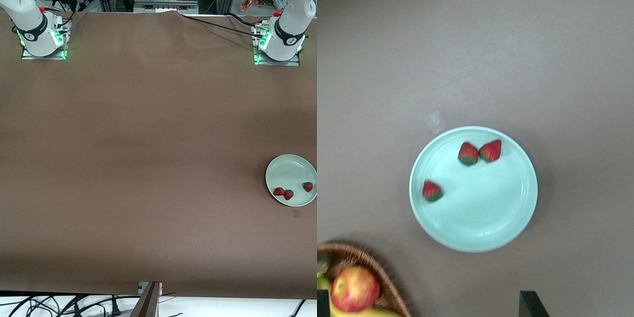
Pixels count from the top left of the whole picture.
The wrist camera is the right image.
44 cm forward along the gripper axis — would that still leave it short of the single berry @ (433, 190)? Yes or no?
No
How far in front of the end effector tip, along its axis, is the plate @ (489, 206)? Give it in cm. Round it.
35 cm
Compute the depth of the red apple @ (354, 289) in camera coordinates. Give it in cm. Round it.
51 cm
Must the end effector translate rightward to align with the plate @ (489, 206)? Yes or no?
Yes
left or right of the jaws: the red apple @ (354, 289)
Left
